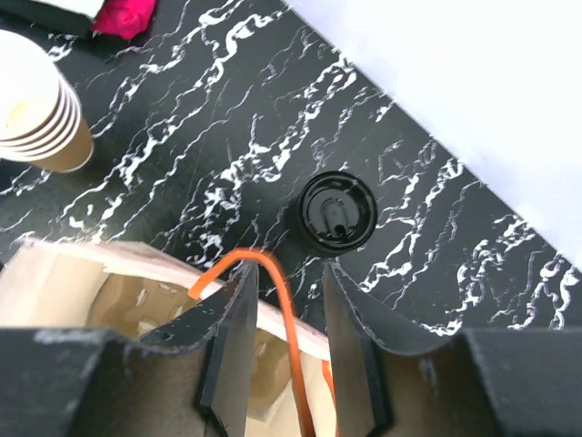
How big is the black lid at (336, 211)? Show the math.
Physical size ≈ 8.8 cm
Edge pixels: (318, 175), (354, 247)
Size in the image = sqrt((354 - 318)^2 + (247 - 175)^2) = 80 px
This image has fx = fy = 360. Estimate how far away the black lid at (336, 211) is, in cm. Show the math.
Depth = focal length * physical size / size in the image = 360 * 8.8 / 80 = 39.6 cm
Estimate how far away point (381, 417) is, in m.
0.06
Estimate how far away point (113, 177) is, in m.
0.41
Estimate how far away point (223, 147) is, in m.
0.45
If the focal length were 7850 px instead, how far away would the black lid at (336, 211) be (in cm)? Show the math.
Depth = focal length * physical size / size in the image = 7850 * 8.8 / 80 = 863.5 cm
